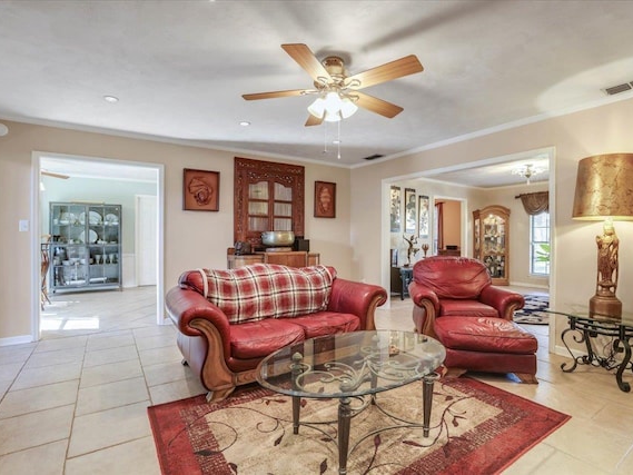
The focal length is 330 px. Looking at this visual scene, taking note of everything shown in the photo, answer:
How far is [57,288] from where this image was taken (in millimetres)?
6443

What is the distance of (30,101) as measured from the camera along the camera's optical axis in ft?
10.3

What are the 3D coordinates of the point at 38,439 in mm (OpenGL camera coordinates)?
(-1595, -1162, -1884)

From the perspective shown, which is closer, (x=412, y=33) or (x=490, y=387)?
(x=412, y=33)

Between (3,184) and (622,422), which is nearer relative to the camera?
(622,422)

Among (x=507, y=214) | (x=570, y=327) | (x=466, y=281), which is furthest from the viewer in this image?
(x=507, y=214)

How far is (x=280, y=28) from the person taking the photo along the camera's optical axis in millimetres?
2023

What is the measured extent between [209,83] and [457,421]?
3107 millimetres

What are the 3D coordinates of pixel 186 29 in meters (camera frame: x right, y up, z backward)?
(-0.80, 1.29, -2.04)

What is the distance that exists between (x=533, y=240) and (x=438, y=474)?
7.57 metres

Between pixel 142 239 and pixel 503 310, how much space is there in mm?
7165

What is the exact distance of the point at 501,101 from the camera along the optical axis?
3126 millimetres

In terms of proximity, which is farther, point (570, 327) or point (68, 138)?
point (68, 138)

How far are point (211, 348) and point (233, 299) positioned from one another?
631 mm

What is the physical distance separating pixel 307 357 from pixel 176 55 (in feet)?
7.42

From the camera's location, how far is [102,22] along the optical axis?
6.48 feet

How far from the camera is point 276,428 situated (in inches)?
77.4

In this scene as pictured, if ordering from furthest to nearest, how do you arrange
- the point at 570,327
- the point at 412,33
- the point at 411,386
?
1. the point at 570,327
2. the point at 411,386
3. the point at 412,33

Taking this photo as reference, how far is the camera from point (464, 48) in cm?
224

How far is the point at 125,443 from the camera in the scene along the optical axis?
186 cm

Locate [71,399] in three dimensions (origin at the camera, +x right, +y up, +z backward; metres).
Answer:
(-1.75, -1.16, -2.35)

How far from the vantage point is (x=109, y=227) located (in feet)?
23.0

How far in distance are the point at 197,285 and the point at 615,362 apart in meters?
3.71
